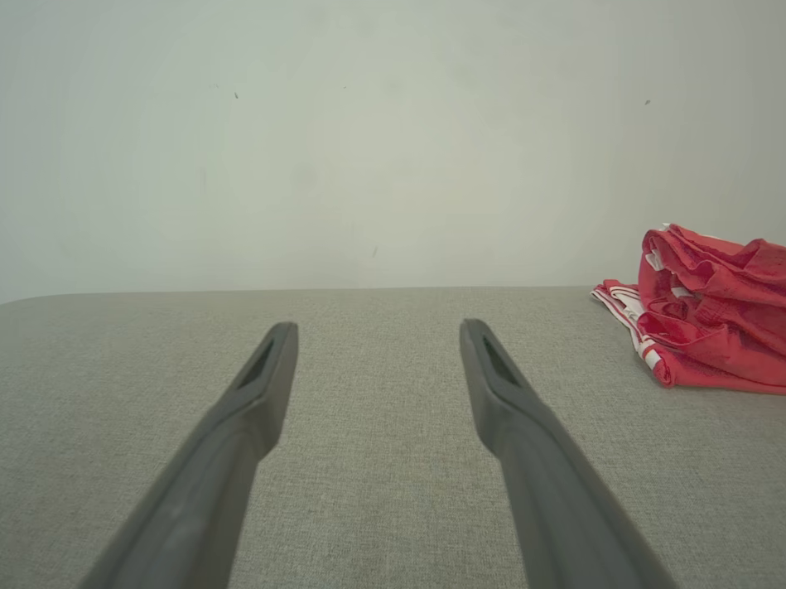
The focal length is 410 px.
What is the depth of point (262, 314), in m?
0.436
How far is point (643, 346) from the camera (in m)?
0.316
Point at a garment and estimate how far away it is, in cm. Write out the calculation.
Pixel: (751, 316)
Opposite edges: (754, 390), (765, 241)
Size in pixels = sqrt((765 - 754)^2 + (390 - 241)^2) = 149 px
Real size: about 10.7 cm
Distance = focal length * real size / size in pixels = 410 * 10.7 / 149 = 29.4 cm
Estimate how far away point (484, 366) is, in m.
0.096
